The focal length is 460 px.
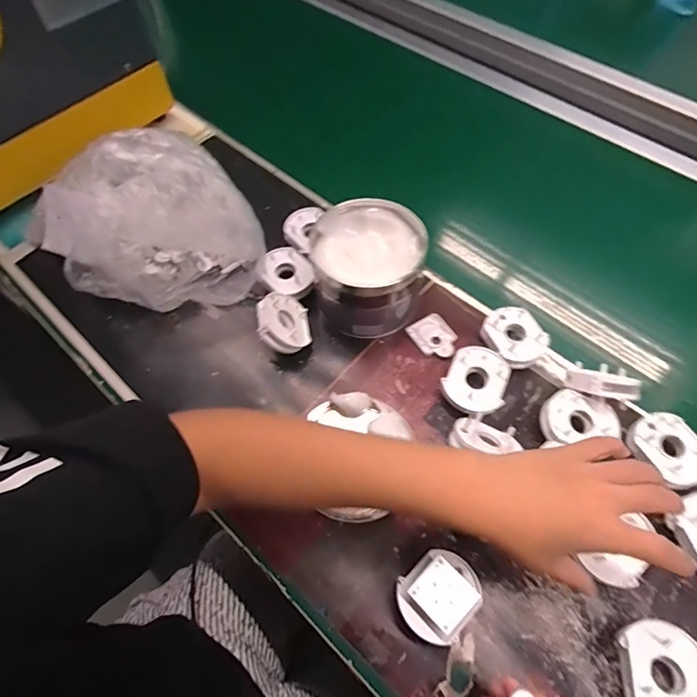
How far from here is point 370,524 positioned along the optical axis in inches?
17.82

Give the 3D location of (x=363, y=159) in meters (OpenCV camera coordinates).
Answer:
(0.048, -0.592, 1.440)

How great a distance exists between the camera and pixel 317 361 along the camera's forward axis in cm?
56.6

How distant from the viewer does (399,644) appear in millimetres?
405

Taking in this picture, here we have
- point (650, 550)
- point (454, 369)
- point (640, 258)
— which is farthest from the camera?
point (640, 258)

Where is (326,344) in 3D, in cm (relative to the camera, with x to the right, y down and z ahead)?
(-2.8, -0.5, 56.6)

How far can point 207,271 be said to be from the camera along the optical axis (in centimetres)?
60.6

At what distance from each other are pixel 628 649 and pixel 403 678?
7.26 inches

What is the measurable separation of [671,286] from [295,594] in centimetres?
85.7

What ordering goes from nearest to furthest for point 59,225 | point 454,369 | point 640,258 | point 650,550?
1. point 650,550
2. point 454,369
3. point 59,225
4. point 640,258

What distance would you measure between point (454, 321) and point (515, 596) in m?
0.299

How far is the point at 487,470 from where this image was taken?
32.9 centimetres

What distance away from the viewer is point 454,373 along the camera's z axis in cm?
49.8

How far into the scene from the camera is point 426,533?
17.64 inches

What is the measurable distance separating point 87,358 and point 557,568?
55.2 cm

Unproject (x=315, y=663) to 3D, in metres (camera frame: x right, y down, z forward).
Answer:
(-0.042, 0.403, 0.588)

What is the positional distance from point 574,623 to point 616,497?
0.157 metres

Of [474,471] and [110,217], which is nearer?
[474,471]

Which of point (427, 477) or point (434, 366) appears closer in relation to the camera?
point (427, 477)

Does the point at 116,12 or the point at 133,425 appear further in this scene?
the point at 116,12

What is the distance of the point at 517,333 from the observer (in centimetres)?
53.8

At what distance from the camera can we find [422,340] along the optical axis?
21.64 inches

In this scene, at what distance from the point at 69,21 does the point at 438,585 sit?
790 millimetres
